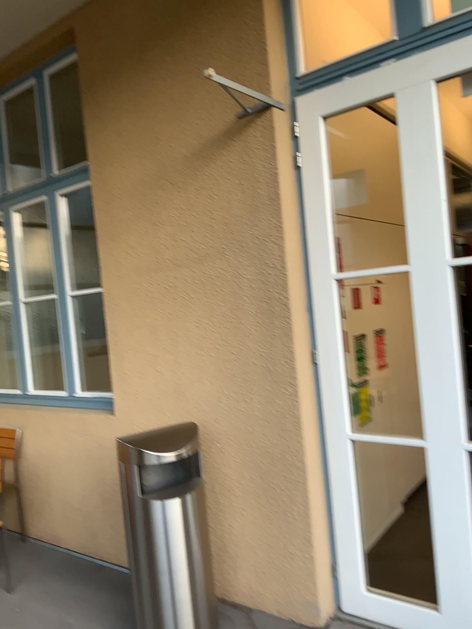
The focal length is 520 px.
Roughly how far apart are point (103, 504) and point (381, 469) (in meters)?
1.90

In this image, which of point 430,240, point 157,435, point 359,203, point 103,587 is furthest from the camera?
point 359,203

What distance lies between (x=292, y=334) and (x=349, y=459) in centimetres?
73

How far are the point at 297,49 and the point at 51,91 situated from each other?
247 cm

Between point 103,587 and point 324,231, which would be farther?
point 103,587

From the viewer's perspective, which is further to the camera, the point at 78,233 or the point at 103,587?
the point at 78,233

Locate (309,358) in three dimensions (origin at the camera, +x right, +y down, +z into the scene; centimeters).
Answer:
(37, 25, 257)

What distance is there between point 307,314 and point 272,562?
129 centimetres

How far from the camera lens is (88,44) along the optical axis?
325 centimetres

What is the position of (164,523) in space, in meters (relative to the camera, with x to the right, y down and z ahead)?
(-0.32, 0.97, 2.35)

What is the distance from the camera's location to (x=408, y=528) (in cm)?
347

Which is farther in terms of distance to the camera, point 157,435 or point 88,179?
point 88,179

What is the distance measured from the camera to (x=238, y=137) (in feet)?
8.66

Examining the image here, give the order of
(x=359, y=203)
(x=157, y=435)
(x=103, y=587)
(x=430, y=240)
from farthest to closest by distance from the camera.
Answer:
(x=359, y=203), (x=103, y=587), (x=157, y=435), (x=430, y=240)

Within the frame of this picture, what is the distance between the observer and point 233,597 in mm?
2859

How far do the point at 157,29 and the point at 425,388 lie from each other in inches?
93.5

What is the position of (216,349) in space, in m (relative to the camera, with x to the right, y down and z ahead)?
(-0.10, 0.22, 2.81)

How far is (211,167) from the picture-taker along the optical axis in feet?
9.02

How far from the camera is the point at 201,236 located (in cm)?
281

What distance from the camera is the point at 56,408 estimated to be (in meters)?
3.78

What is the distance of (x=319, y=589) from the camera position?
8.43ft

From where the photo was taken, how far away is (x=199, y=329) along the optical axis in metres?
2.87

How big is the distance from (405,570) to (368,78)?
2.61m
